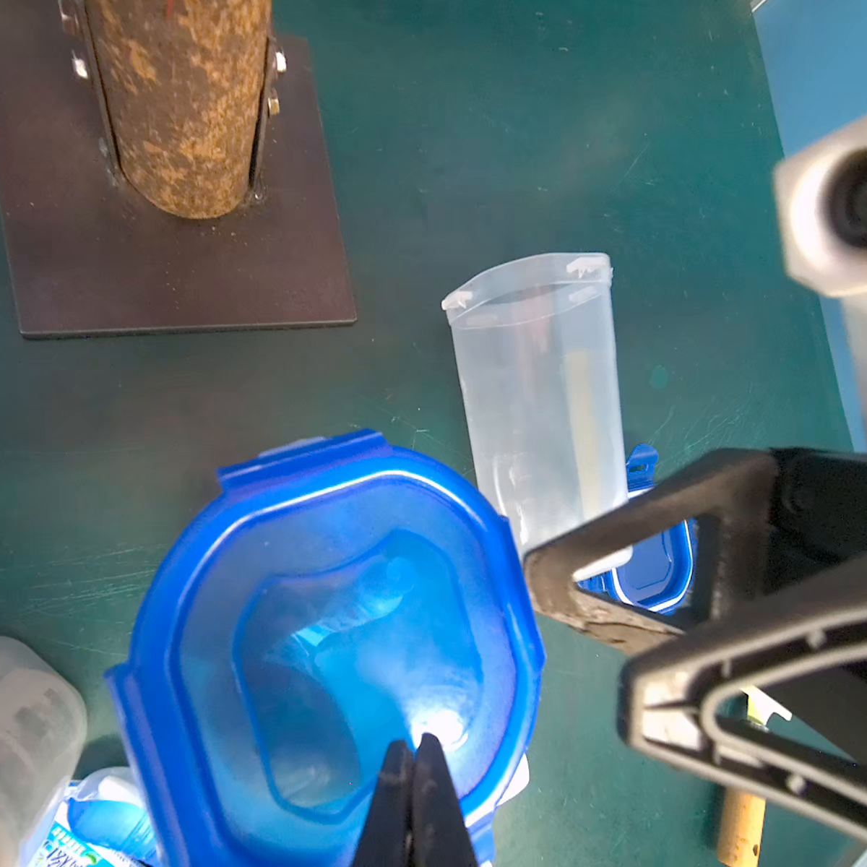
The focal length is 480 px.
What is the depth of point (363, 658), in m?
0.094
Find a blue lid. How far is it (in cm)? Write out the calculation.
Position in the image: (337, 627)
Edges: (114, 702), (530, 605)
Size in the image = √((530 − 114)² + (702 − 605)²) = 427 px
Real size ≈ 7.8 cm
Depth = focal length × real size ÷ size in the image = 480 × 7.8 ÷ 427 = 8.8 cm
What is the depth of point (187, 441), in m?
0.216
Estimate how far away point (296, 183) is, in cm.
24.0
